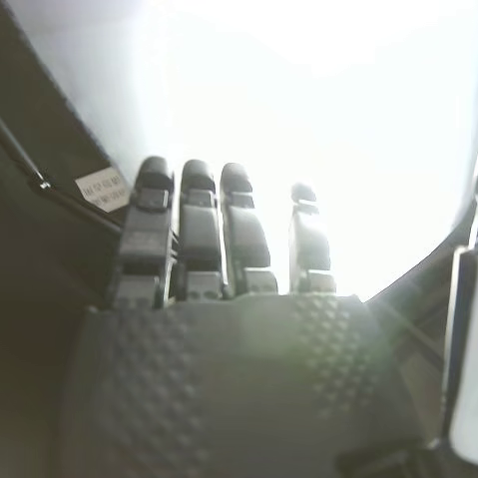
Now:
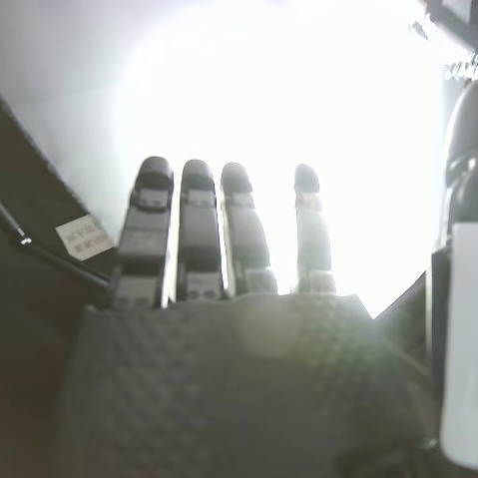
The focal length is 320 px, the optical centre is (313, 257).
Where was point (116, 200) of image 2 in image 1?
[134, 143]
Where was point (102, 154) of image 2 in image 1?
[120, 93]
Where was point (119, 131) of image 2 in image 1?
[138, 69]
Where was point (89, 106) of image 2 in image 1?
[107, 40]
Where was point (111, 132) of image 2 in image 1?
[130, 70]
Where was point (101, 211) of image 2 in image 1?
[119, 154]
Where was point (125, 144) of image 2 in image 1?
[144, 83]
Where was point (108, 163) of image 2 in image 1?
[126, 103]
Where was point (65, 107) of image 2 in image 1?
[83, 39]
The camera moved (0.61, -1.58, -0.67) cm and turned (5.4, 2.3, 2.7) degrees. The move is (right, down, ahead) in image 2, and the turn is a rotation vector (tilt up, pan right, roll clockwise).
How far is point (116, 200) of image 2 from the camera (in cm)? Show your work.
Same point in image 1: (134, 143)
Lens distortion: too large to triangulate
Depth ≈ 30.6 cm
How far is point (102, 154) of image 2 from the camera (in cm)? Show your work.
Same point in image 1: (120, 93)
Lens distortion: too large to triangulate
Depth ≈ 28.1 cm
